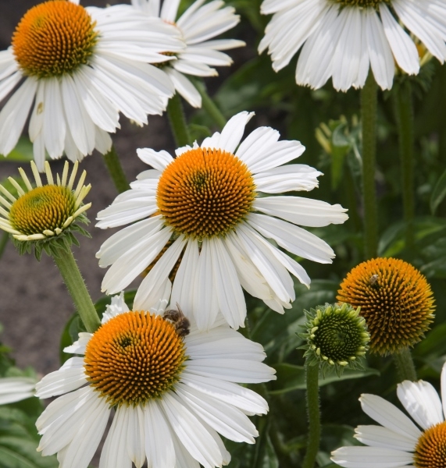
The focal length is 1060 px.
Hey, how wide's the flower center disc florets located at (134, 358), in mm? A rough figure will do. 38 millimeters
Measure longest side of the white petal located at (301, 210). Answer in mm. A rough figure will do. 37 millimeters
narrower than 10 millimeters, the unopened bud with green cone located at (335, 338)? no
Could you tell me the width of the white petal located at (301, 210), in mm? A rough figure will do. 10 millimeters
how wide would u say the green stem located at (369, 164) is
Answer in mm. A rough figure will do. 5 millimeters
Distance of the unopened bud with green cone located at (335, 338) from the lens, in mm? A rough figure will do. 387 millimeters
